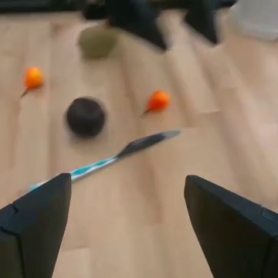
Q: What's the depth to pixel 57,150?
A) 52cm
B) 34cm
A: B
Q: Hey, which is nearer the camera, pixel 38,24 or the slim knife at pixel 132,149?
A) pixel 38,24
B) the slim knife at pixel 132,149
A: B
Q: What's the distance from my viewpoint to pixel 193,60?
A) 23cm
B) 49cm
C) 11cm
D) 5cm
A: B
